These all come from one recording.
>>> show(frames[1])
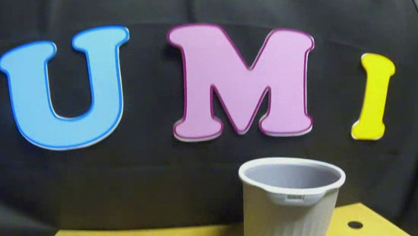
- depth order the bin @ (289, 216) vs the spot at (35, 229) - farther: The spot at (35, 229).
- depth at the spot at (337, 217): 664 mm.
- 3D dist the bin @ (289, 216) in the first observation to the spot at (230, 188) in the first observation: 222 mm.
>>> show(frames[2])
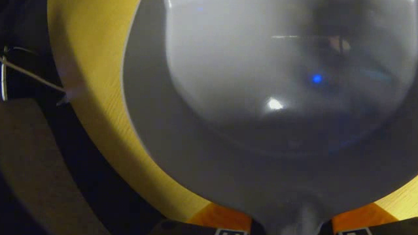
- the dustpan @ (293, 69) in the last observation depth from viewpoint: 120 mm.
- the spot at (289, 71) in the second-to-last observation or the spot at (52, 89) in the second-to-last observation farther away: The spot at (289, 71) in the second-to-last observation.
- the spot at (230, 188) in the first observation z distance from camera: 574 mm.
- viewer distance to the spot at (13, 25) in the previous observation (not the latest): 404 mm.
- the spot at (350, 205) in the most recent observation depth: 82 mm.
